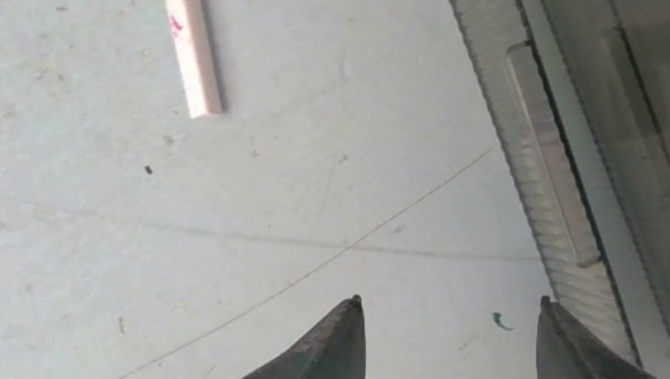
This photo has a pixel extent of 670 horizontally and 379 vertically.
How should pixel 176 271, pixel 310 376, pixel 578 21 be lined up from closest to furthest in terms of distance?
pixel 310 376
pixel 578 21
pixel 176 271

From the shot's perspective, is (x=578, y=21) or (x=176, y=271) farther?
(x=176, y=271)

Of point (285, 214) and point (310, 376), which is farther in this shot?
point (285, 214)

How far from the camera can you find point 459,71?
0.290m

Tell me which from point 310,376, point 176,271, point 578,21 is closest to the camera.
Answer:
point 310,376

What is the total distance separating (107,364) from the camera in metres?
0.273

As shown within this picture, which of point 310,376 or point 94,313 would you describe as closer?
point 310,376

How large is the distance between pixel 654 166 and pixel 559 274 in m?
0.062

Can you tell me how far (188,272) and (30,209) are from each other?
0.202ft

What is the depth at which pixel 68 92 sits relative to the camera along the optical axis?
0.273 meters

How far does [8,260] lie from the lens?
27.0 centimetres

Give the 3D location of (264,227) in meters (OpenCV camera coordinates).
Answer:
(-0.028, 0.016, 0.280)

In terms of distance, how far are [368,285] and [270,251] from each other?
4.4 centimetres

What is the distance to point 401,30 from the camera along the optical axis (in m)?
0.287

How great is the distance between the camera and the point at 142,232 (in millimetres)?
275

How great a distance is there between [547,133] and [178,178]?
0.503 feet

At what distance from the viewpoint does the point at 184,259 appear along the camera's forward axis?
0.277 metres

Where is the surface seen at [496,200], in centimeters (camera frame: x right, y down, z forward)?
(7.4, 0.5, 29.1)

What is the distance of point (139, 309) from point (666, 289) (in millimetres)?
229

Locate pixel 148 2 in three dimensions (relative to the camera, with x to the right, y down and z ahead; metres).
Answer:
(-0.070, -0.072, 0.276)

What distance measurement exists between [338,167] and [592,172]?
120 mm

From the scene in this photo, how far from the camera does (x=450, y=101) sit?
0.289 metres

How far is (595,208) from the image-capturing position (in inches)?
11.60
